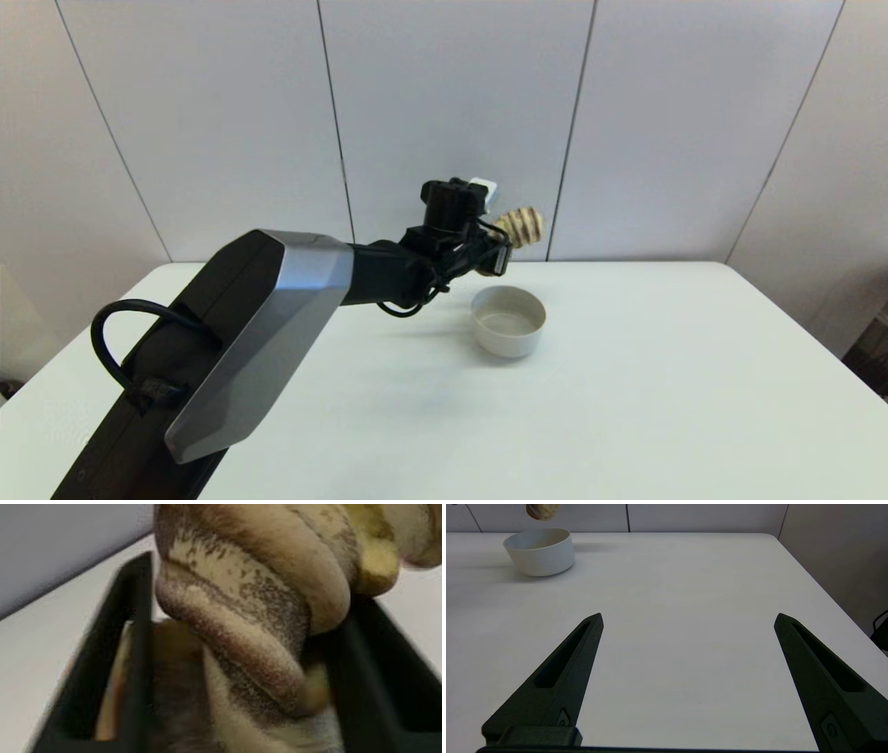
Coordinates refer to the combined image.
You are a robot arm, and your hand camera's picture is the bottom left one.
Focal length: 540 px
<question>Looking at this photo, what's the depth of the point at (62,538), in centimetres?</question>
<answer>Roughly 23.8 centimetres.</answer>
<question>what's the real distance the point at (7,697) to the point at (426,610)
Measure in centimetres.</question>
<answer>About 19.5 centimetres.</answer>
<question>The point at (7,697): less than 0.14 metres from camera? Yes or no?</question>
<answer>No.</answer>
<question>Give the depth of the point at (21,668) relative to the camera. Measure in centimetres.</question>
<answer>23.8 centimetres from the camera.</answer>
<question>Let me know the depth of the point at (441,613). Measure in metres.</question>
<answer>About 0.259 metres from the camera.</answer>
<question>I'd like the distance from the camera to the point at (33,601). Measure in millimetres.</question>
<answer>About 257 millimetres from the camera.</answer>
